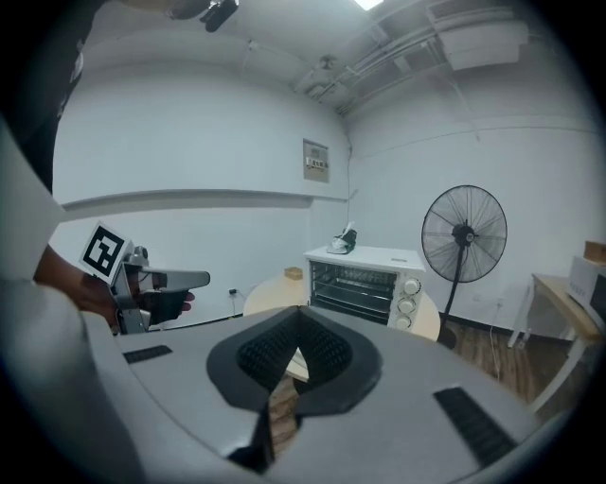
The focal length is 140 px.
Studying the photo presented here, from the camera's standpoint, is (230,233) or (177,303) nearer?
(177,303)

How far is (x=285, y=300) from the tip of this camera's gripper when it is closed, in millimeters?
652

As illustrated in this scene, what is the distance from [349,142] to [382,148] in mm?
617

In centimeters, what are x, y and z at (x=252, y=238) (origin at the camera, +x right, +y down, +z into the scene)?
(-54.4, 0.5, 155.4)

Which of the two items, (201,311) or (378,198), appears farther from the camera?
(378,198)

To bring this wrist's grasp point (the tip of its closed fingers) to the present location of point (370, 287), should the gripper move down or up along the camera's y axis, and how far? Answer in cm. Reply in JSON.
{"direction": "down", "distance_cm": 19.0}

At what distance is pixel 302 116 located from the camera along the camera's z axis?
62.73 inches

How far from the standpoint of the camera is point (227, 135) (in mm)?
1157

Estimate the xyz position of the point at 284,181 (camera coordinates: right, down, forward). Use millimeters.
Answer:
(-184, -650, 1548)

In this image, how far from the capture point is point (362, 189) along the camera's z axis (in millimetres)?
1973

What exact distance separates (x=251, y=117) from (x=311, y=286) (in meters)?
1.776

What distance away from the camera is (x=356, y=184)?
204.2 cm

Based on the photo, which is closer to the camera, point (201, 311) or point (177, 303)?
point (177, 303)

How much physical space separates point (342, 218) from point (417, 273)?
6.302ft

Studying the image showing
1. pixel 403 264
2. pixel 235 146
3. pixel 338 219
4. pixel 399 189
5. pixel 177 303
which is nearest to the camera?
pixel 177 303

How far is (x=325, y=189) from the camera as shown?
1879mm

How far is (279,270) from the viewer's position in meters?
1.773

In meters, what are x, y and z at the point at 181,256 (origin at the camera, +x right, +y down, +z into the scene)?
(-1.181, 0.183, 1.165)

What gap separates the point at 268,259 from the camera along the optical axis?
1.679m

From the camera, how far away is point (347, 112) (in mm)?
1918

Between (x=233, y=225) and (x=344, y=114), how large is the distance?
2559mm

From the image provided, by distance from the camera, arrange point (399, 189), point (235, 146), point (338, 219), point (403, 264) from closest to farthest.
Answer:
point (403, 264) < point (235, 146) < point (399, 189) < point (338, 219)

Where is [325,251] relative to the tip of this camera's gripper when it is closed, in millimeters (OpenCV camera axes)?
(104, 2, 456)

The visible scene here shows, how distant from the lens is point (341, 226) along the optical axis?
2.167m

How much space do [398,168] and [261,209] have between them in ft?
5.824

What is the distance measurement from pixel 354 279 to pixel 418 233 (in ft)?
4.336

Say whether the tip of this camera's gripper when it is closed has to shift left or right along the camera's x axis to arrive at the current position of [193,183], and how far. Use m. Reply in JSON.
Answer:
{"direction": "left", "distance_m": 0.954}
